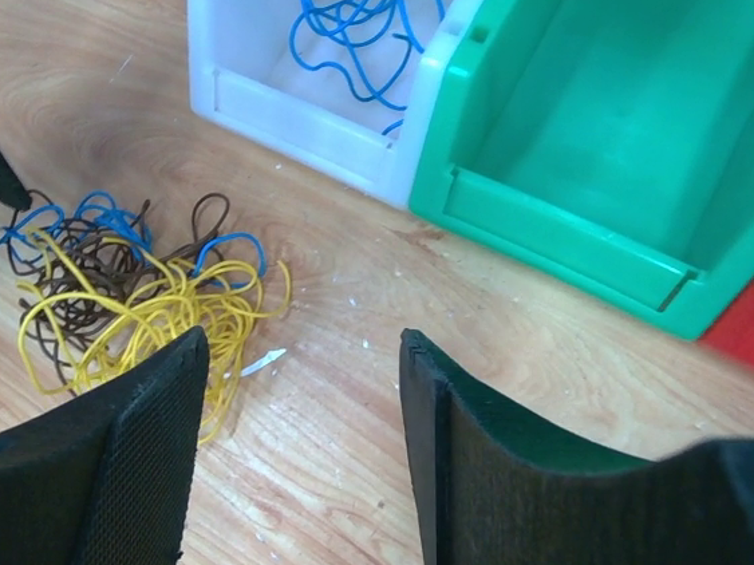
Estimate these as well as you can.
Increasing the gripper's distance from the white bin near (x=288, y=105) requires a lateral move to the right.
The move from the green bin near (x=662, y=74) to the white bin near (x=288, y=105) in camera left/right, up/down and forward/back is 17.1 cm left, 1.7 cm down and 0.7 cm back.
